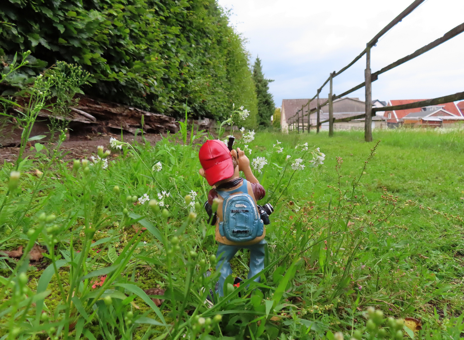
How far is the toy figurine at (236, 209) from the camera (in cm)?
39.1
